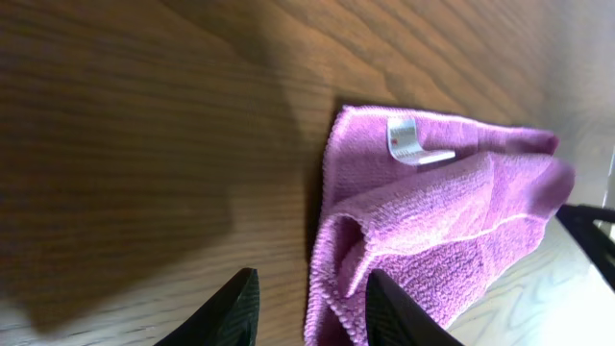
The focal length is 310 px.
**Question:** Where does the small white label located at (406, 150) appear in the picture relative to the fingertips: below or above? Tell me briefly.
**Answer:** In the picture, the small white label located at (406, 150) is above the fingertips.

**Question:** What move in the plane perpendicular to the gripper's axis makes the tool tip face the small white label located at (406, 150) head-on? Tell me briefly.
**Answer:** Approximately 5.1 centimetres right and 1.2 centimetres up.

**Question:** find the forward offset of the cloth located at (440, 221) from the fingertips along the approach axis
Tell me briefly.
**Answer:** Estimated 5.2 centimetres.

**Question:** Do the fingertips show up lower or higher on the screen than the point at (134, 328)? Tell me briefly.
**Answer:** The fingertips are higher in the picture.

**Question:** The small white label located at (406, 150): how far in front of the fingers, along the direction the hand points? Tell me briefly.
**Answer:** 7.9 centimetres from the fingertips.

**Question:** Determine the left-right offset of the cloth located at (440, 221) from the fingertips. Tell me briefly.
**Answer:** Roughly 6.3 centimetres right.

